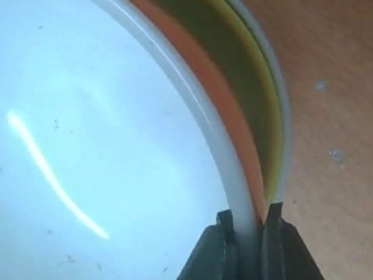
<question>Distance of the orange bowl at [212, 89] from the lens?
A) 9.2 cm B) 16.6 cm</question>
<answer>A</answer>
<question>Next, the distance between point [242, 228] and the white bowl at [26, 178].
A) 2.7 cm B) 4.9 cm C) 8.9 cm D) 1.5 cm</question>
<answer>C</answer>
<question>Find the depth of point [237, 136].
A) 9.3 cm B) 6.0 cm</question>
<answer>A</answer>
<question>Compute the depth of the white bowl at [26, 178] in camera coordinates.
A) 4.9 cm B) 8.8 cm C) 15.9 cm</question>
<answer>C</answer>
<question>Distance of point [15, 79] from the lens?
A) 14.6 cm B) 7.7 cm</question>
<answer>A</answer>
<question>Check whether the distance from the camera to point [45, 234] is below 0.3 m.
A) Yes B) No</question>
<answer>A</answer>
